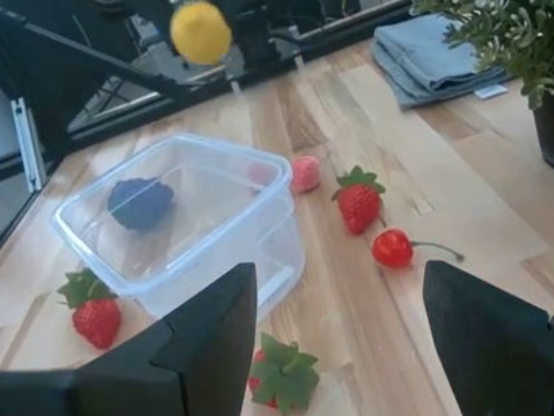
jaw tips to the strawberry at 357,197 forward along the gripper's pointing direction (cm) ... 20.1
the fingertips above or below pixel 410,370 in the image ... above
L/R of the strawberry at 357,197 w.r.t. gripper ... right
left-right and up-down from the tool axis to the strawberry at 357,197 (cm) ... right: 3.0 / down: 5.1
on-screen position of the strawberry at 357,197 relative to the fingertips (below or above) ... above
